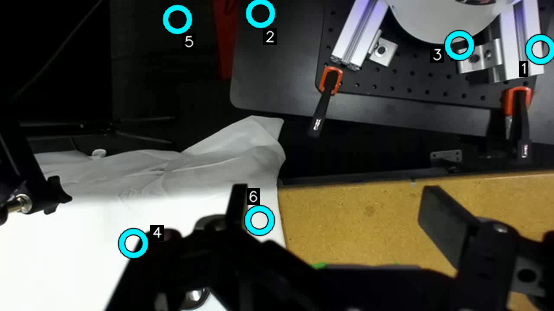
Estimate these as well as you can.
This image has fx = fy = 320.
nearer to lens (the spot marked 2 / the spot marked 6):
the spot marked 2
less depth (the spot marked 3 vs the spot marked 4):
the spot marked 3
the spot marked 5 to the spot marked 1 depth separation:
0.998m
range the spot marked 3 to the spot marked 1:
0.097m
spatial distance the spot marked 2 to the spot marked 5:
1.059m
